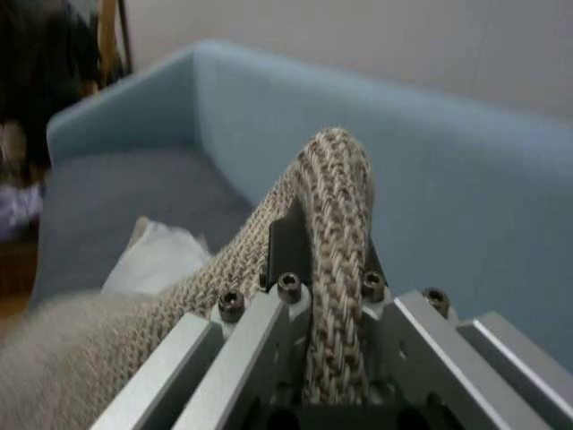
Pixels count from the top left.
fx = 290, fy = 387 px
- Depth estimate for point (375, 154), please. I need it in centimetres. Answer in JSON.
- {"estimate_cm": 55.2}
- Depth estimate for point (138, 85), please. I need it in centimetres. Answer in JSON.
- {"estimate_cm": 119.4}
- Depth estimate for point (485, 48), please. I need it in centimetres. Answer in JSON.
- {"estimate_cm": 47.1}
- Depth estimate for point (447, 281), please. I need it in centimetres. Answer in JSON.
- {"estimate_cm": 45.2}
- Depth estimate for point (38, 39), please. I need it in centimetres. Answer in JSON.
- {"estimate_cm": 139.1}
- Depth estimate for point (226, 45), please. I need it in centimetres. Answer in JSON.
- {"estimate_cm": 106.7}
